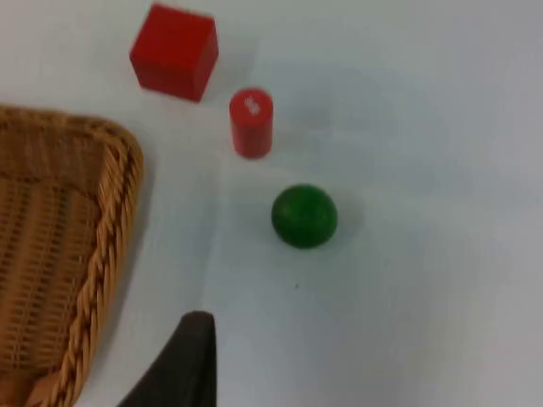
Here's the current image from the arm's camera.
Question: The red cube: how wide?
Answer: 65 mm

Question: Find the depth of the green ball.
Answer: 368 mm

